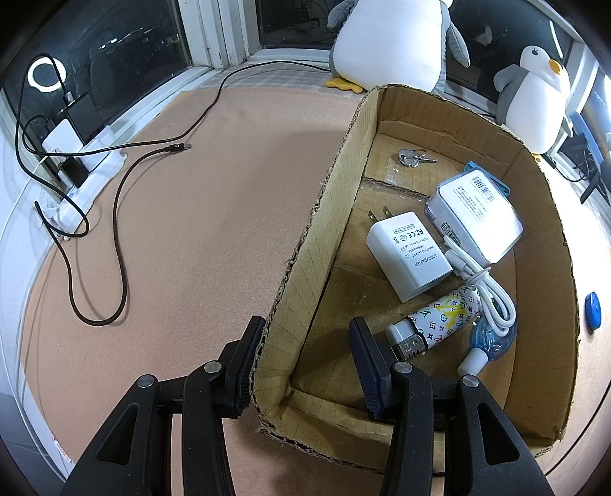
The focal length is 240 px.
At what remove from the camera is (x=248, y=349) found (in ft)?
0.279

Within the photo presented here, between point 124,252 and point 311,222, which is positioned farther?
point 124,252

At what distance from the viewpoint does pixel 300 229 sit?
16.7 centimetres

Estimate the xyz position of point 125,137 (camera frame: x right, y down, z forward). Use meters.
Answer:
(-0.281, -0.188, 0.245)

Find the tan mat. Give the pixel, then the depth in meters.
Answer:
[183,248], 0.162 meters

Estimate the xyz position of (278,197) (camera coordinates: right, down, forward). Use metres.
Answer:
(-0.023, -0.049, 0.181)

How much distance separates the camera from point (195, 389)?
62mm

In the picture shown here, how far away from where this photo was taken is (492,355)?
0.328 feet

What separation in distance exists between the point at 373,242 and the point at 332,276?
3.3cm

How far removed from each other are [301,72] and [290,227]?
351 mm

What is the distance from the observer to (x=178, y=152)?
0.711 ft

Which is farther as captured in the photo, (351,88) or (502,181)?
(351,88)

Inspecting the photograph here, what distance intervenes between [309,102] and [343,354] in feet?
0.941

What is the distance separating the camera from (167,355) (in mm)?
127

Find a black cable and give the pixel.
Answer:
[116, 237]

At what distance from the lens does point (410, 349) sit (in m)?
0.112

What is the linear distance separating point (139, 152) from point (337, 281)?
0.982 ft

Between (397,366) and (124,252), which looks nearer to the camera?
(397,366)

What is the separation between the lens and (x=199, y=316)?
5.50 inches

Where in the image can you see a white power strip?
(92, 168)
